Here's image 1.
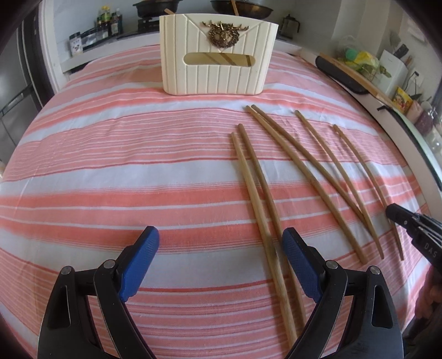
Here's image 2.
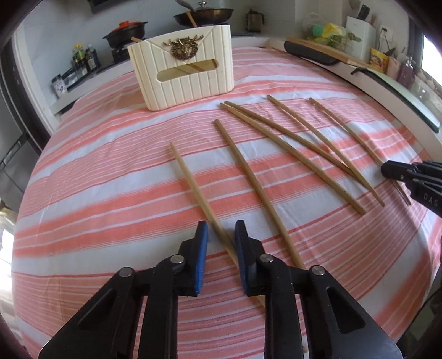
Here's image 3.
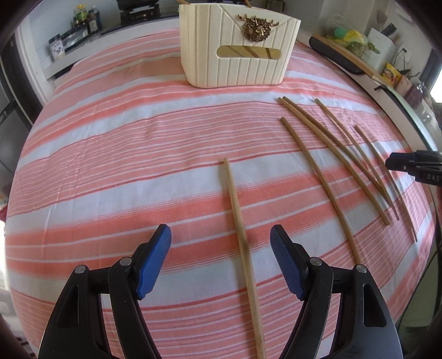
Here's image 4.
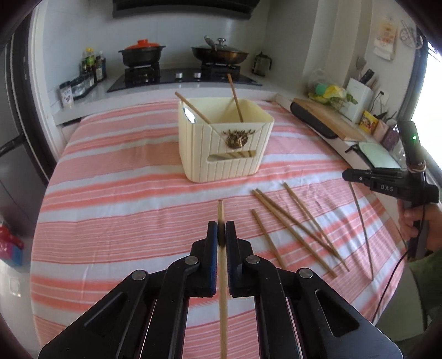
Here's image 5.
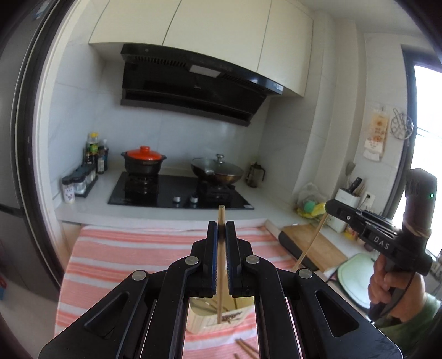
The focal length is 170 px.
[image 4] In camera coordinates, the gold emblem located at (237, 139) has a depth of 10.8 inches.
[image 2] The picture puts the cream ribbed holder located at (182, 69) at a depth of 8.4 inches.
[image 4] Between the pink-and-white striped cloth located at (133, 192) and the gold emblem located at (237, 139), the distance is 8.2 inches.
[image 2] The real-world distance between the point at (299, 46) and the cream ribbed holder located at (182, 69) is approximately 19.8 inches.
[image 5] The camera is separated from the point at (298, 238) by 27.0 inches.
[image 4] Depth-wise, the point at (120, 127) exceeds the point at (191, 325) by 10.9 inches.
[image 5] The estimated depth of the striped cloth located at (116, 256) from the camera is 17.8 inches.
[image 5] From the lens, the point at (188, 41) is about 22.6 inches away.
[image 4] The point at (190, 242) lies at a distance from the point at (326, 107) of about 34.4 inches.
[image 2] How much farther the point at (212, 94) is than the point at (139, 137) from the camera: 1.9 inches.
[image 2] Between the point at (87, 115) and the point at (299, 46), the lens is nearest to the point at (87, 115).
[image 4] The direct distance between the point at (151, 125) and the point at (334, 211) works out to 20.7 inches.
